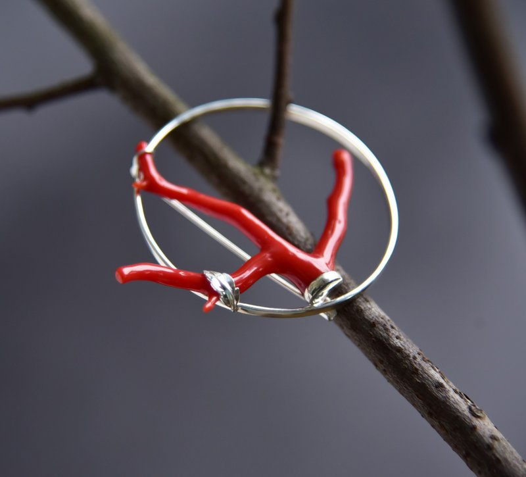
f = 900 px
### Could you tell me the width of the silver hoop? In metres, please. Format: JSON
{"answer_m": 0.044}

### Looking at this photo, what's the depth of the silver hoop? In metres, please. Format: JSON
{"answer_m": 0.160}

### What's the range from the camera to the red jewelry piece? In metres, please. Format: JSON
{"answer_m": 0.131}

